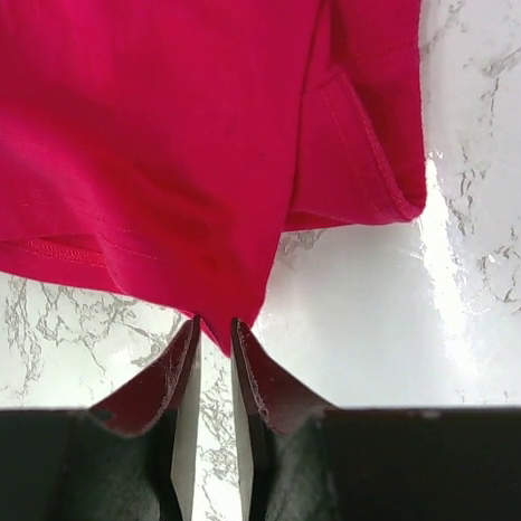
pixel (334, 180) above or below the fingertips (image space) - above
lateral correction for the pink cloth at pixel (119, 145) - left
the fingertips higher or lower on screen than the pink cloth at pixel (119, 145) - lower
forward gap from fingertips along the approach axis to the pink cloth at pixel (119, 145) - 65 mm
